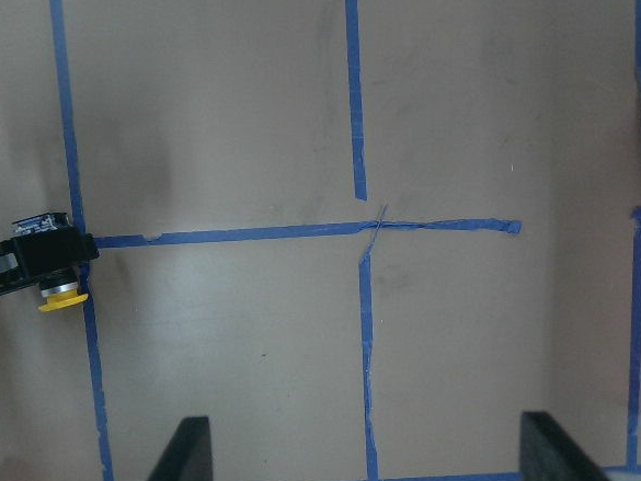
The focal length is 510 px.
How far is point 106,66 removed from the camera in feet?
1.378

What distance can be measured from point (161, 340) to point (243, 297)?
0.083 meters

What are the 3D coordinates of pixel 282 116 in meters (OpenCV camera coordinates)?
(-0.032, -0.103, 0.423)

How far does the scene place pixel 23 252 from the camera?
1.116ft

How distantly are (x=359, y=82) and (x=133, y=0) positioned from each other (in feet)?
0.642

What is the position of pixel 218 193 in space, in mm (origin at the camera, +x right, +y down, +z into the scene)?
(-86, -40, 431)

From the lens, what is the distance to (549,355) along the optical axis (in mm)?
444

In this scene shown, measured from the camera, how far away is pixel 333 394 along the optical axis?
45.1 centimetres

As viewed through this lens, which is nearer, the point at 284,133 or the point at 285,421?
the point at 284,133

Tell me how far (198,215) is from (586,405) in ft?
1.247

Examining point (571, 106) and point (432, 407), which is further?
point (432, 407)

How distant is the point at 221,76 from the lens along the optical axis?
0.420 metres

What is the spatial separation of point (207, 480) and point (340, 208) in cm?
30.8

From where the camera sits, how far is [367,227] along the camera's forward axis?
433 mm

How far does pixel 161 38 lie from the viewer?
417mm

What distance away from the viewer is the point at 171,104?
0.423 metres

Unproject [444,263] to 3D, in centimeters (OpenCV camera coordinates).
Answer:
(10.6, 2.0, 43.6)

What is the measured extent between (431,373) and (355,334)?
75 mm

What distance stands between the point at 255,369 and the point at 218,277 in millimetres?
88

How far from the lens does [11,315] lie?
44.8cm
